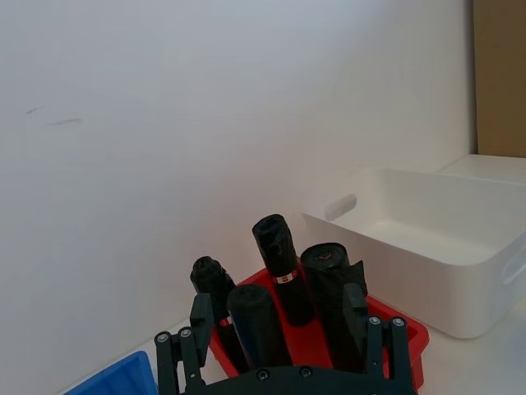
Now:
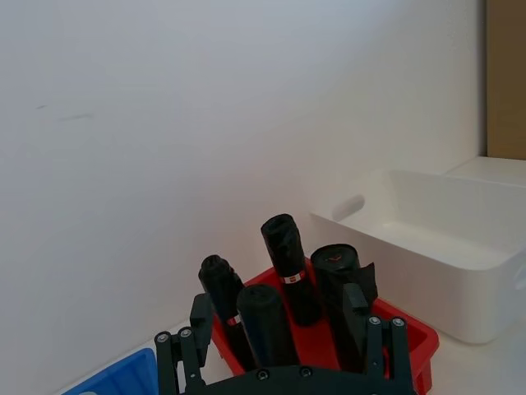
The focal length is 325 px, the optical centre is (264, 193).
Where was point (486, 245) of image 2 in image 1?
[475, 241]
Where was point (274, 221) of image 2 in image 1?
[266, 222]
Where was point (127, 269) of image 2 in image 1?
[120, 272]
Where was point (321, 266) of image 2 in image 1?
[311, 265]
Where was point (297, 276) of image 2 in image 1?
[290, 275]
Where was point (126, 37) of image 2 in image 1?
[114, 40]
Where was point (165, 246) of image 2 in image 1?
[157, 248]
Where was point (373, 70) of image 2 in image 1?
[362, 70]
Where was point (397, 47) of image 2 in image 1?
[386, 47]
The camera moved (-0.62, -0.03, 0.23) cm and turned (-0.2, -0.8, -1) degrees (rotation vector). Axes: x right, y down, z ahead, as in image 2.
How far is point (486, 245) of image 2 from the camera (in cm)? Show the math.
Match in image 1: (475, 241)
Lens distortion: small
With the camera's turn undone = (475, 241) rotated by (0.2, 0.8, 1) degrees = (481, 244)
Shift in x = 481 - 486 = -5 px, too small to triangulate
Estimated depth ≈ 48.6 cm
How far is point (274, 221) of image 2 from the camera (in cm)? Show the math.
Match in image 1: (266, 222)
Lens distortion: small
With the camera's turn undone = (266, 222) rotated by (0.2, 0.8, 1) degrees = (270, 221)
Shift in x = 270 - 274 = -4 px, too small to triangulate
Estimated depth ≈ 41.2 cm
